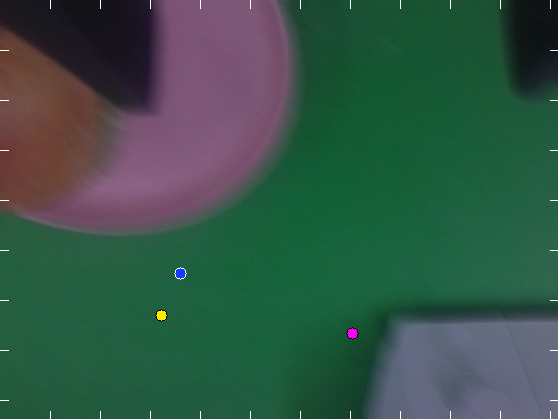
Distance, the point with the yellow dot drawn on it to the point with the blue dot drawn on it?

1.8 inches

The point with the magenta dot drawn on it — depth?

22.0 inches

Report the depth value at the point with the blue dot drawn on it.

19.9 inches

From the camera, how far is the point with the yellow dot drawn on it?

21.0 inches

